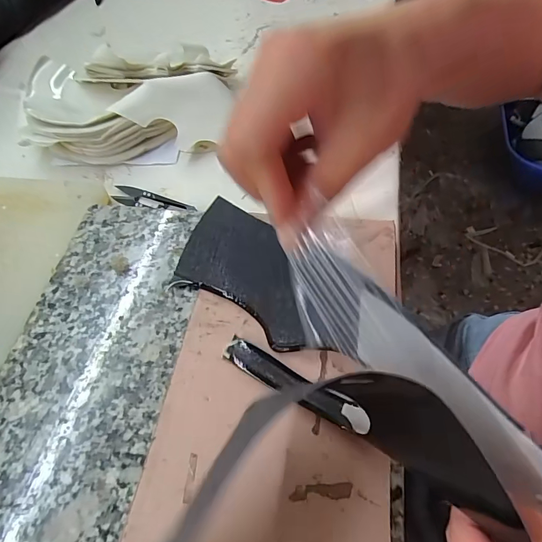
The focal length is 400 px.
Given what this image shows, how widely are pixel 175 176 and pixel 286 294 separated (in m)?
0.222

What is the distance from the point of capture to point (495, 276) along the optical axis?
3.732ft

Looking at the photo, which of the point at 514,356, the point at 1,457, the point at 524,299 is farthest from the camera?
the point at 524,299

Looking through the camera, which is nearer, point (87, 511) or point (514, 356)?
point (87, 511)

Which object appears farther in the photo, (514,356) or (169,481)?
(514,356)

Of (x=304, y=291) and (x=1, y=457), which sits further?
(x=1, y=457)

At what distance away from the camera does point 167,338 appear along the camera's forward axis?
0.947 feet

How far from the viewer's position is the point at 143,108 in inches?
16.70

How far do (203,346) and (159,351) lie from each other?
32mm

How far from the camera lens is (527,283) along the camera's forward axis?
1118 millimetres

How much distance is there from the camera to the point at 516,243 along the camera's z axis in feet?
4.000

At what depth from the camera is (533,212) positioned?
128.0 cm

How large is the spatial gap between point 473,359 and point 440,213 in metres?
1.045

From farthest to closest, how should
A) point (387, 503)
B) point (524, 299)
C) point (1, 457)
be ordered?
point (524, 299) → point (1, 457) → point (387, 503)

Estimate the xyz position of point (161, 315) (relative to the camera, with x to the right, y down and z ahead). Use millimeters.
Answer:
(-82, 33, 299)

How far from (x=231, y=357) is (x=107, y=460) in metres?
0.098

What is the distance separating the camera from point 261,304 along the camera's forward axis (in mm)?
284

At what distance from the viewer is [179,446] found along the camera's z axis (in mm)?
244

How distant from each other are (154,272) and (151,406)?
0.356 ft

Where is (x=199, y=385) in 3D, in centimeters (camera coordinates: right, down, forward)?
(-4.8, 7.7, 26.6)

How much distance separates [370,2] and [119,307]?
0.631m

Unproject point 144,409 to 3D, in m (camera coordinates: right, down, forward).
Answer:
(-0.083, 0.091, 0.260)

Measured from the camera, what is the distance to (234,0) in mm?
643
